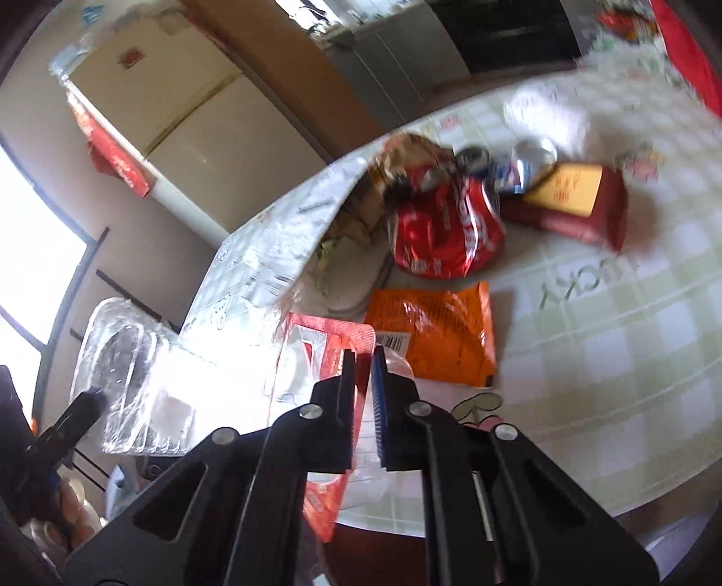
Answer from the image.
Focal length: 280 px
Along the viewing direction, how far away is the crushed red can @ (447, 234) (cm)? Approximately 20.7cm
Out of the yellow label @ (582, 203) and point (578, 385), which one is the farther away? The yellow label @ (582, 203)
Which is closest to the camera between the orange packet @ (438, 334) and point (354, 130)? The orange packet @ (438, 334)
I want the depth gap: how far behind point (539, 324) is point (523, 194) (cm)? Approximately 3.8cm
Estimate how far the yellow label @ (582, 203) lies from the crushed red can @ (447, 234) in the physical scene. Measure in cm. Approximately 12.1cm
